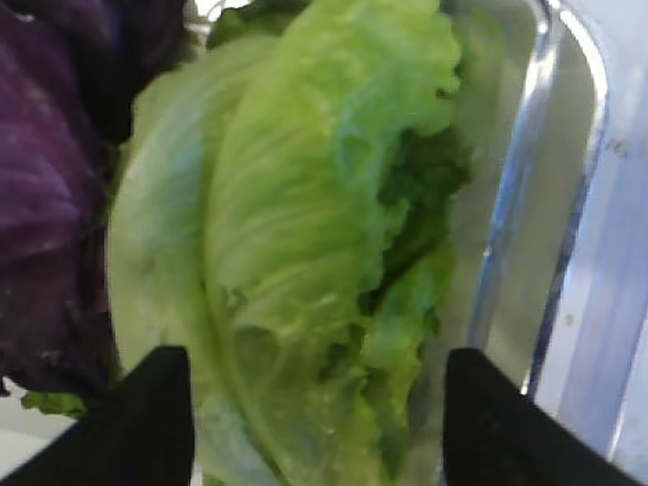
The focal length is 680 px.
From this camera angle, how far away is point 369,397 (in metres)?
0.15

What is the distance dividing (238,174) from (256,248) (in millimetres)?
15

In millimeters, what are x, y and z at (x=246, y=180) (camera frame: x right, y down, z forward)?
(-14, -11, 123)

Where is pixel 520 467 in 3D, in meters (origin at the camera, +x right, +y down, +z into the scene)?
(0.024, 0.027, 0.083)

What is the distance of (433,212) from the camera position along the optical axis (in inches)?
6.15

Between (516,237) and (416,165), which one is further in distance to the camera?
(516,237)

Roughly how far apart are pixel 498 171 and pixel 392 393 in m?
0.06

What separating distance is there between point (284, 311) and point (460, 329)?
6.4 centimetres

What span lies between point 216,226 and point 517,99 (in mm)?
83

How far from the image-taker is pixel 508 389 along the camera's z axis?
10.2 cm

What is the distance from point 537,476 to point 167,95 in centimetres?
9.3

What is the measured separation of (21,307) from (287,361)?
58 millimetres

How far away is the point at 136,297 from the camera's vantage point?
0.14m

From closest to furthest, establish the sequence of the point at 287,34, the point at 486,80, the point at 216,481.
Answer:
the point at 287,34 < the point at 486,80 < the point at 216,481

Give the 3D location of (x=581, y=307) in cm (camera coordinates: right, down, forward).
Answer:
(6.7, 1.7, 17.9)

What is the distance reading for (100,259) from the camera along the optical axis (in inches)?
5.77

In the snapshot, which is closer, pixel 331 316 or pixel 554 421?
pixel 554 421

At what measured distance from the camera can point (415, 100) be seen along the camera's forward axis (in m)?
0.12

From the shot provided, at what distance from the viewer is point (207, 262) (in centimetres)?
13.7

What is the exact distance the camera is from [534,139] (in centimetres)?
16.9

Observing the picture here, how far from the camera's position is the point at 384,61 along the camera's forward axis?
0.367ft

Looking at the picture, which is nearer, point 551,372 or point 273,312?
point 273,312

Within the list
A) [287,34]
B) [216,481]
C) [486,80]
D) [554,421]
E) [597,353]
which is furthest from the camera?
[597,353]
